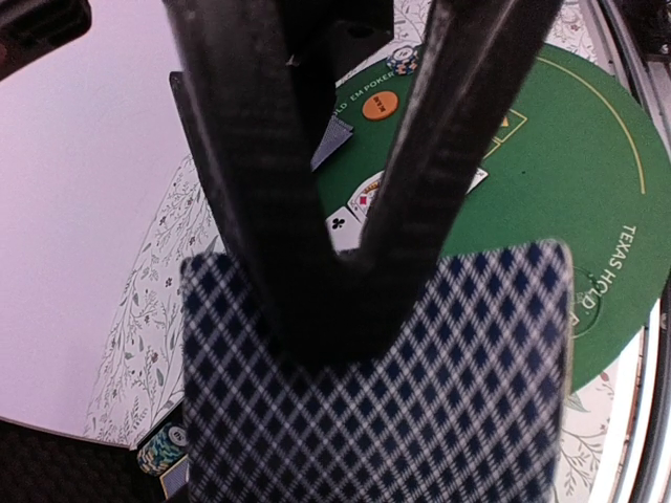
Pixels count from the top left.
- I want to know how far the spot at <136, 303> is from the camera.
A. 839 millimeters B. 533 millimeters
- B.
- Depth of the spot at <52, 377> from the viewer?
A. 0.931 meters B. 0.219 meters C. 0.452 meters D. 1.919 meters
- C.
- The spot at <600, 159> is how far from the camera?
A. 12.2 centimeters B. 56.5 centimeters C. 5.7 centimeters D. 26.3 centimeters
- D.
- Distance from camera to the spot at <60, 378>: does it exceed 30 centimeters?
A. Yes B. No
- A.
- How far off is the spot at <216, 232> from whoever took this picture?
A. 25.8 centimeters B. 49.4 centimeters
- B.
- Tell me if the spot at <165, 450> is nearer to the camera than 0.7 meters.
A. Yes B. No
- A.
